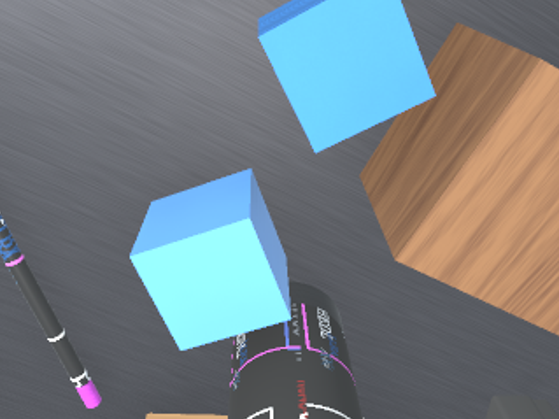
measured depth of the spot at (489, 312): 239 millimetres.
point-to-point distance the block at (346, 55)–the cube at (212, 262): 74 millimetres.
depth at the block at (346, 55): 153 millimetres.
